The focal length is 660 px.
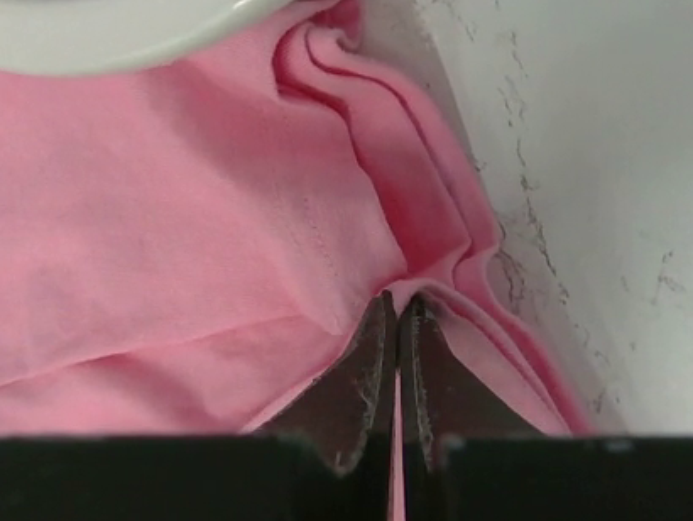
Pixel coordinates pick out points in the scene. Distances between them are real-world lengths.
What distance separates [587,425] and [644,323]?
0.03 meters

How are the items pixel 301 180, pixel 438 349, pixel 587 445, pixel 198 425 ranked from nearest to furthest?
pixel 587 445
pixel 438 349
pixel 301 180
pixel 198 425

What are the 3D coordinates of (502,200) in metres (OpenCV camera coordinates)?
(0.038, -0.015, 0.159)

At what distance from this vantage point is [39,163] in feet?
0.67

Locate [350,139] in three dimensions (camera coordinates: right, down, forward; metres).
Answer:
(0.001, -0.030, 0.165)

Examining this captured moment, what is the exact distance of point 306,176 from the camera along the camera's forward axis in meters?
0.17

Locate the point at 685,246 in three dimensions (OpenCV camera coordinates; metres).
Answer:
(0.077, -0.003, 0.143)

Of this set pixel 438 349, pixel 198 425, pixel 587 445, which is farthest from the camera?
pixel 198 425

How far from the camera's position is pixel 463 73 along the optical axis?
157 millimetres

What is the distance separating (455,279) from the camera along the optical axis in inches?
6.14

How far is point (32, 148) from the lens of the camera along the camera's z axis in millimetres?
205

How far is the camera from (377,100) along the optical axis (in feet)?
0.52

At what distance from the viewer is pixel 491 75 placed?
0.15 metres

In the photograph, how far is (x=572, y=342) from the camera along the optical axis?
6.23 inches

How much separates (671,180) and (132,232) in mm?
144

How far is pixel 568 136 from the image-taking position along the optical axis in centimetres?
14.9

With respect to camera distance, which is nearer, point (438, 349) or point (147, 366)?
point (438, 349)

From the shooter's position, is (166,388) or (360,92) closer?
(360,92)

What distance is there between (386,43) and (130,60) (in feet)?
0.29

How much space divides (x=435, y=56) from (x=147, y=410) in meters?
0.13

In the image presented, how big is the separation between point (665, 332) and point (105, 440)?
0.466ft

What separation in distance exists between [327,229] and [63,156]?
0.09 meters

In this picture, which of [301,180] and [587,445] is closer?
[587,445]
